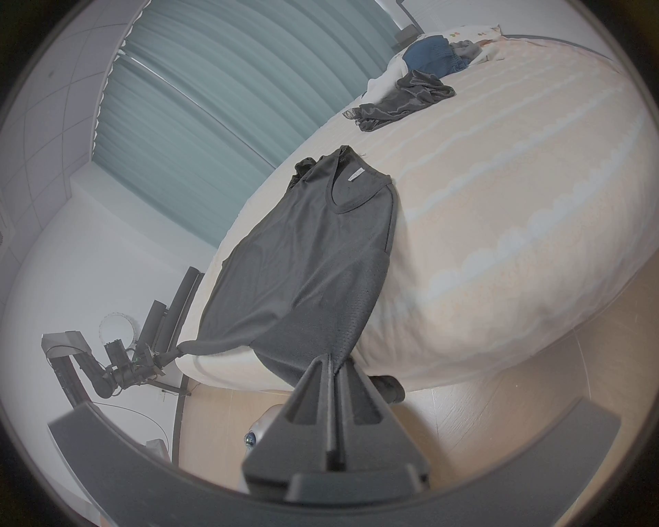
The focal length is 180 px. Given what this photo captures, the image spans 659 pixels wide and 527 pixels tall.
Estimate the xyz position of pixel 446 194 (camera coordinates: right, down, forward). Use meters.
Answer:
(0.108, -0.063, 0.141)

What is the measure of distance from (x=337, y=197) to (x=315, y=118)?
1565 mm

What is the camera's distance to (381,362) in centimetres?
14.0

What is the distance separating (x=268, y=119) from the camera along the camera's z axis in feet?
4.223

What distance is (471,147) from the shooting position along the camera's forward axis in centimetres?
14.2

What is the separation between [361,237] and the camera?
0.599 ft

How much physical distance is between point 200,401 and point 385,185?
2.177 meters

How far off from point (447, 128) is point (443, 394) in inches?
22.19

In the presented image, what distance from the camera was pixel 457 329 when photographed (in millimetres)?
102

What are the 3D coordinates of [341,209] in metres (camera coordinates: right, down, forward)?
(0.018, -0.076, 0.243)

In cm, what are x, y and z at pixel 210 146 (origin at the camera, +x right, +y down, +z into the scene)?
(-122.2, -120.0, 141.6)

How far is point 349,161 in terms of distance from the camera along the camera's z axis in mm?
319

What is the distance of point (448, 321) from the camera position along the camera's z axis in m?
0.105

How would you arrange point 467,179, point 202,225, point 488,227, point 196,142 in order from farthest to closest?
point 202,225
point 196,142
point 467,179
point 488,227

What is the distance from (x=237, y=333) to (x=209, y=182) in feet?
7.139

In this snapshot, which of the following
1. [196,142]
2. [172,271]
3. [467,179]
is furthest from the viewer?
[172,271]

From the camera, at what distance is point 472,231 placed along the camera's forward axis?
0.359 ft

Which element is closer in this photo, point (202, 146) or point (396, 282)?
point (396, 282)

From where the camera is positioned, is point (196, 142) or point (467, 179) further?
point (196, 142)

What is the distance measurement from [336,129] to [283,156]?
1.161 m

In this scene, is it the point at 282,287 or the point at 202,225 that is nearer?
the point at 282,287

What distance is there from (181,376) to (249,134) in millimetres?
2881

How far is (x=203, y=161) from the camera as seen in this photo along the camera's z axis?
4.997 ft
